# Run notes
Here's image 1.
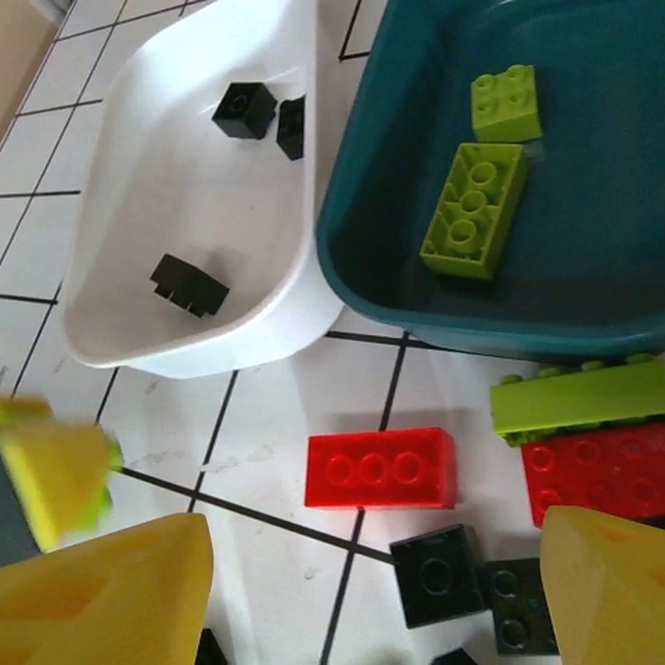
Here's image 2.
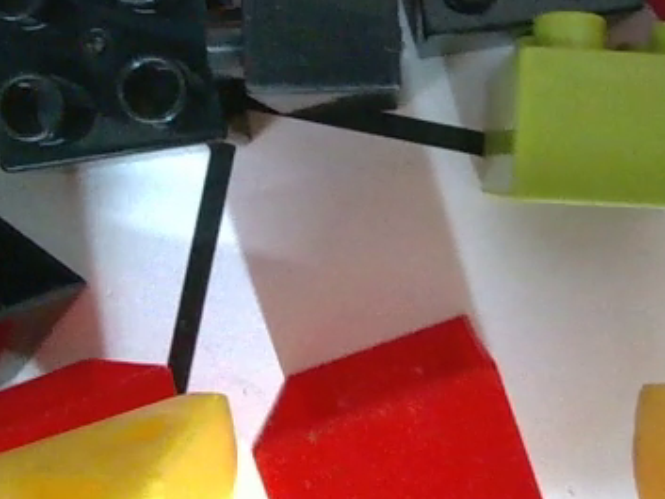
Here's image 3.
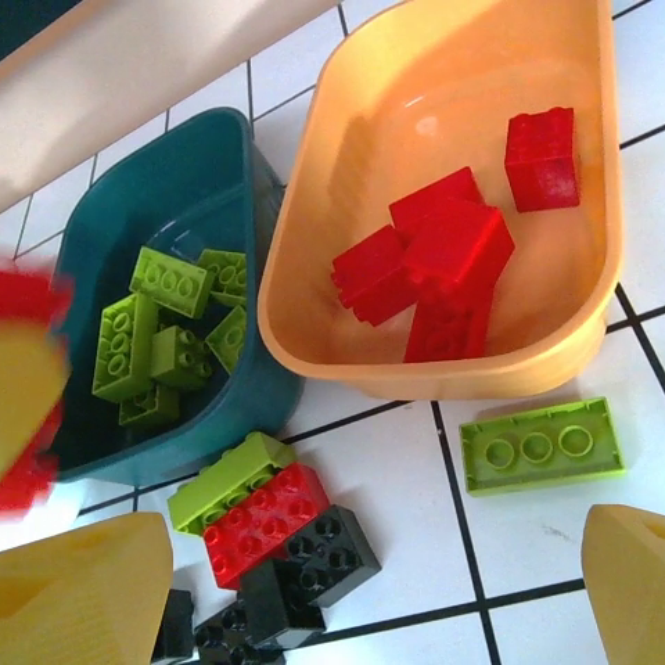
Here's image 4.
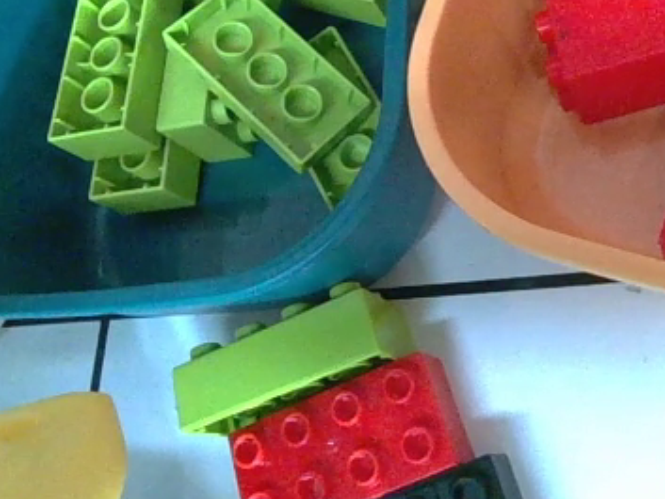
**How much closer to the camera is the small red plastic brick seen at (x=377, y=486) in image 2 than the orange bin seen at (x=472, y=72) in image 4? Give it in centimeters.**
11 cm

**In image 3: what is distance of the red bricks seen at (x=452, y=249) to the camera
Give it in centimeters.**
24 cm

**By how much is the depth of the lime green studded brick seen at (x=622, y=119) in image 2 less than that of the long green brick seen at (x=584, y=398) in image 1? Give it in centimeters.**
11 cm

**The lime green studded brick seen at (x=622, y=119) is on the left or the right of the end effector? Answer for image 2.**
right

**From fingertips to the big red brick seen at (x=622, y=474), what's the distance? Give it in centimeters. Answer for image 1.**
14 cm

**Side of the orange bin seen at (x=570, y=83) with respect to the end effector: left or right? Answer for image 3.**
right

